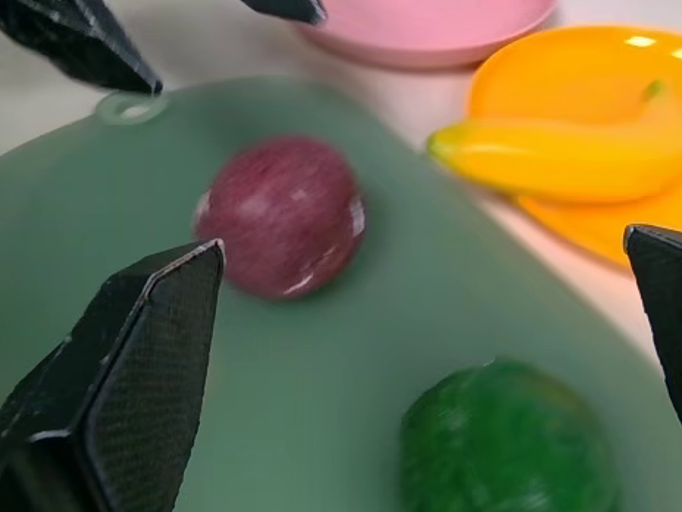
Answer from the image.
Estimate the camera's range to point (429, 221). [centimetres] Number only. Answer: 25.9
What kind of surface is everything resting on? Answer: A pale, whitish tabletop
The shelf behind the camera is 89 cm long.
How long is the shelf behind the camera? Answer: 89 cm
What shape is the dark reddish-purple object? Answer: Round, like a ball
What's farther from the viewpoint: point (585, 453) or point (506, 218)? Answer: point (506, 218)
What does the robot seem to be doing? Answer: It seems to be reaching in to pick up or sort toy produce.
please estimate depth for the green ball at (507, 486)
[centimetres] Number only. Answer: 13.2
